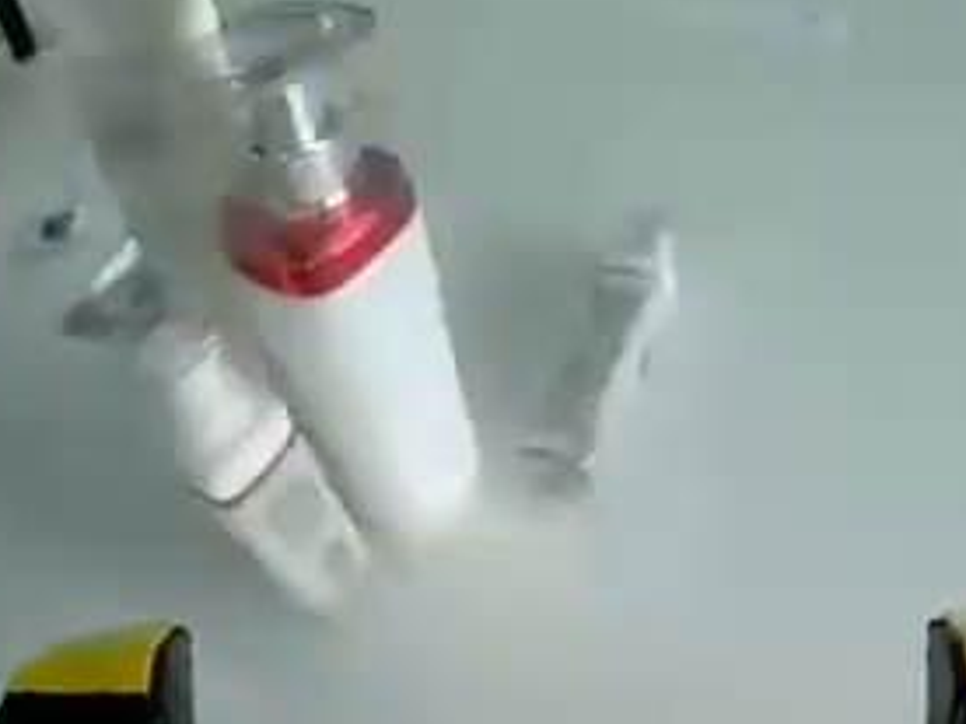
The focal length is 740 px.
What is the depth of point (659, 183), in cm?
35.6
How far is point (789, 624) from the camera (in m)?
0.205
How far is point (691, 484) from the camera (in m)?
0.242
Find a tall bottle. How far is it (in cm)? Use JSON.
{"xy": [330, 253], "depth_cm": 14.3}
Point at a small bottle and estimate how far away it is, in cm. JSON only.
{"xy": [243, 456], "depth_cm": 15.2}
